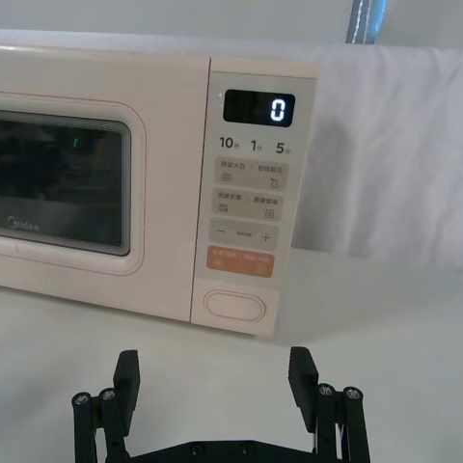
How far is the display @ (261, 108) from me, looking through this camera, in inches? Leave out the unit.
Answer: 11.3
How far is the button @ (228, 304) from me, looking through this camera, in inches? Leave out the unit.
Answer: 14.0
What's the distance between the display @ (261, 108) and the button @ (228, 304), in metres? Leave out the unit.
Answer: 0.176
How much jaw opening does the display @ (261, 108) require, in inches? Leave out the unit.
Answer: 0.9
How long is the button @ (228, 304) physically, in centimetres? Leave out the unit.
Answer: 5.5
